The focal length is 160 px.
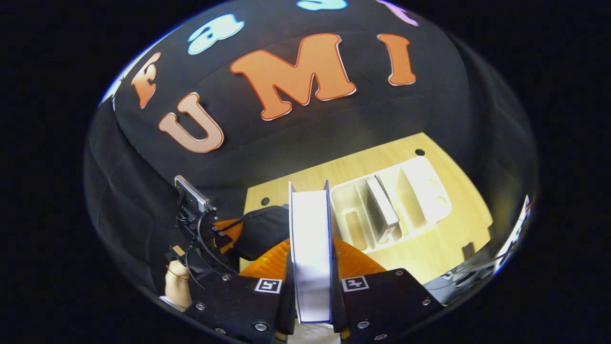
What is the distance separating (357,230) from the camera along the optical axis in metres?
0.531

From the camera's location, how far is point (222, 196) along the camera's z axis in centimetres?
96.4

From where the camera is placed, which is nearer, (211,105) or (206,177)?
(211,105)

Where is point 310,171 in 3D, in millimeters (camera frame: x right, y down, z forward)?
(21, -29, 861)

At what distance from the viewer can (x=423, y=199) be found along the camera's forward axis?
36.4cm

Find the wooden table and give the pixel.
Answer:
[453, 239]

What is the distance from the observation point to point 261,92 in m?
0.476

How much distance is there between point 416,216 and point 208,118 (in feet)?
2.940

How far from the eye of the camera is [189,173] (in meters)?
0.741

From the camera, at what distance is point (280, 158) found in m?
0.780

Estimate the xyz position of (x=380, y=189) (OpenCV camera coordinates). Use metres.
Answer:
(0.194, 0.041, 0.371)

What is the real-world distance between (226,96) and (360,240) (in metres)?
0.805

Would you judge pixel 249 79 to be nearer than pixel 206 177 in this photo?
Yes

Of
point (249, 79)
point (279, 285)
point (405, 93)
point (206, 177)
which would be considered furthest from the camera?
point (206, 177)

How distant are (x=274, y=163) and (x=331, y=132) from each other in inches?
13.76

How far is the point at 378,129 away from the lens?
700 mm

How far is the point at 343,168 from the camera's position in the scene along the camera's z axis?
0.788 meters

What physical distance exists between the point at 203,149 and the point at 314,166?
0.618 m

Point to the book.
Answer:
(311,258)

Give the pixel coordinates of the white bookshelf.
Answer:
(396, 205)
